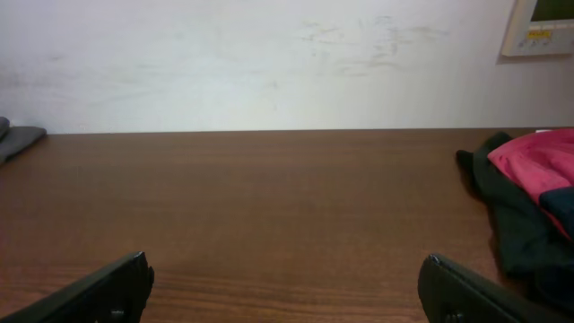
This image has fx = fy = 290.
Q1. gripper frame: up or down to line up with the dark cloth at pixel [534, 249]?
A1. down

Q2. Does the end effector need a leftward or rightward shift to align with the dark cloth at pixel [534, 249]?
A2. right

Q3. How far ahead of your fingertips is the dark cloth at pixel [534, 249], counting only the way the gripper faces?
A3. roughly 6.3 inches

